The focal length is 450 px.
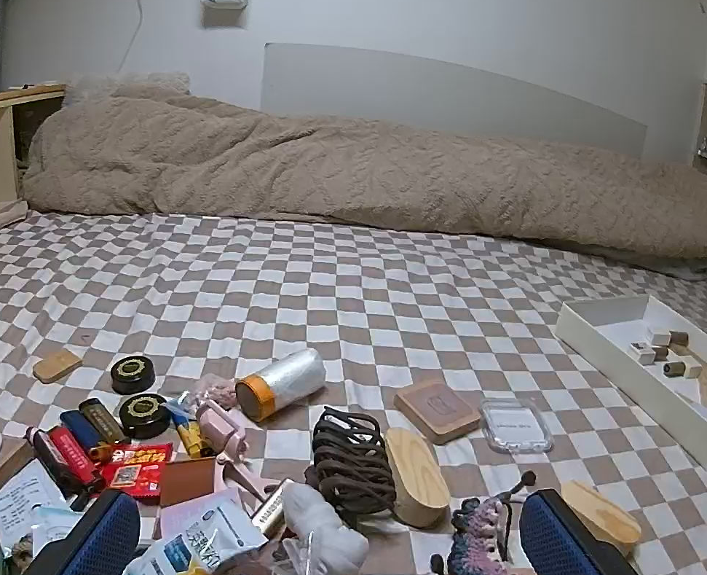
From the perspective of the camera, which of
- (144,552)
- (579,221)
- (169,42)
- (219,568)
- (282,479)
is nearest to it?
(219,568)

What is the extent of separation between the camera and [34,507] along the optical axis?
0.783 ft

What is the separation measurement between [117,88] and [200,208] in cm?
44.8

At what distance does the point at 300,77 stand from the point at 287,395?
99.3 cm

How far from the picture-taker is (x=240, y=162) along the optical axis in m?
0.953

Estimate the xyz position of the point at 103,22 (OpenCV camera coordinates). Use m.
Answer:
(-0.705, -0.820, 1.011)

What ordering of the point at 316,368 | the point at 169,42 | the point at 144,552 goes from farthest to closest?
1. the point at 169,42
2. the point at 316,368
3. the point at 144,552

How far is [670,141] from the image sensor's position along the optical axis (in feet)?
3.869

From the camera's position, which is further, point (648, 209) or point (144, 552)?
point (648, 209)

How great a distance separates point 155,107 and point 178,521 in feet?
3.148

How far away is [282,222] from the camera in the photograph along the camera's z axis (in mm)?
931

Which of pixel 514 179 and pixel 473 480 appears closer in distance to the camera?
pixel 473 480

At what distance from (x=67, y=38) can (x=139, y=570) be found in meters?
1.440

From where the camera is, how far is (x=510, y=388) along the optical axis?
48.9cm

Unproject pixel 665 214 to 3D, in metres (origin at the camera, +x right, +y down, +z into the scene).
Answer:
(0.767, -0.215, 0.914)

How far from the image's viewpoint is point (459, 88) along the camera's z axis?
114.2cm

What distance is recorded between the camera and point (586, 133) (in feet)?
3.882

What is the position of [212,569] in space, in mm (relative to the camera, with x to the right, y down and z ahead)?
(-78, 154, 205)

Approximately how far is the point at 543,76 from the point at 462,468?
46.50 inches

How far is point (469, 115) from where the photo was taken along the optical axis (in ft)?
3.839

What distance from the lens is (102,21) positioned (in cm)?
100.9

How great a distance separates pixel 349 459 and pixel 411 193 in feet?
2.373

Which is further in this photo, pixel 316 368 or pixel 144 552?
pixel 316 368
